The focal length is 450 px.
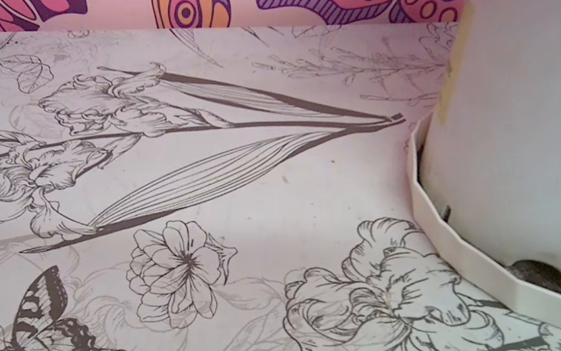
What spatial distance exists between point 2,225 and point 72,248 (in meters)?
0.05

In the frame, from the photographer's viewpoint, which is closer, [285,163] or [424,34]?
[285,163]

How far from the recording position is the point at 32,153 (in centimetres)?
27.7

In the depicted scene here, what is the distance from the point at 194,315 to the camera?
20.1 centimetres

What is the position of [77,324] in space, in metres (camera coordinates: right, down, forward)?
(-0.094, 0.064, 0.190)

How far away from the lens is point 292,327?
201 mm

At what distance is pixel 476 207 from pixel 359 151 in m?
0.09

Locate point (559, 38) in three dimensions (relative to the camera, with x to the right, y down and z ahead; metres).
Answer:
(0.088, -0.039, 0.177)

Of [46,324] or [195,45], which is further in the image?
[195,45]

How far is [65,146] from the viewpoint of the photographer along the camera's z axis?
0.933 feet

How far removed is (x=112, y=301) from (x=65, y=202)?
0.08m

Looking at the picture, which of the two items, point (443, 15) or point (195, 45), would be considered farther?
point (443, 15)

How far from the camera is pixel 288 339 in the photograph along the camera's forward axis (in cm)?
19.7

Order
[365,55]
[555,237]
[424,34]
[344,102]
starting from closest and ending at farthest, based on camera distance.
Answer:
1. [555,237]
2. [344,102]
3. [365,55]
4. [424,34]

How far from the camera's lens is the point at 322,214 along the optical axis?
25.7cm

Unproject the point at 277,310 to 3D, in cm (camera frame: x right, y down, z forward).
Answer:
(-0.2, 5.9, 20.7)

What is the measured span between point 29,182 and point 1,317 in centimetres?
9.3

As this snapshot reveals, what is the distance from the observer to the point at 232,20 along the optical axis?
0.43m

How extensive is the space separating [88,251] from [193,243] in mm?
56

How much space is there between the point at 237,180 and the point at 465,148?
0.381 ft

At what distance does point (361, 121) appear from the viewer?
1.063ft

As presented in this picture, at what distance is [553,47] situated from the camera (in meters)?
0.18

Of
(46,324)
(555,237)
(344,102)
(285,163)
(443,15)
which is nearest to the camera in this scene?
(46,324)
